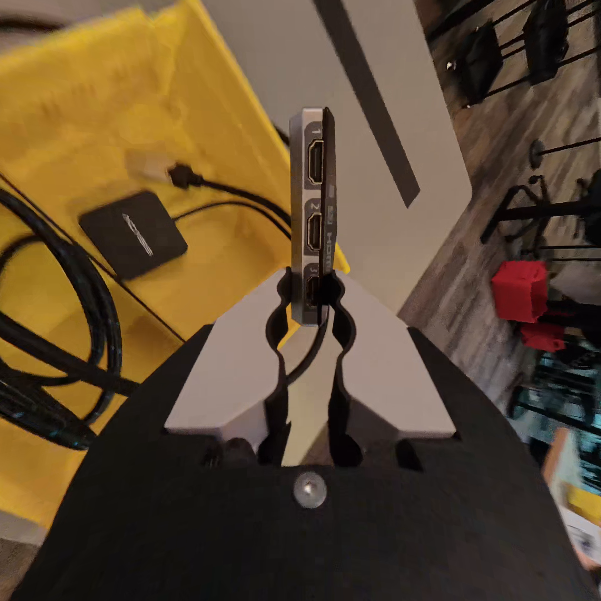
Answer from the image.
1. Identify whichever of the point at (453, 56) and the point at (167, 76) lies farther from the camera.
point at (453, 56)
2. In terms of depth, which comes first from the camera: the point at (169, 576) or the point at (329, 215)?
point at (169, 576)
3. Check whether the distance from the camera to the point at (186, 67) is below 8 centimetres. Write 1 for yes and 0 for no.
0
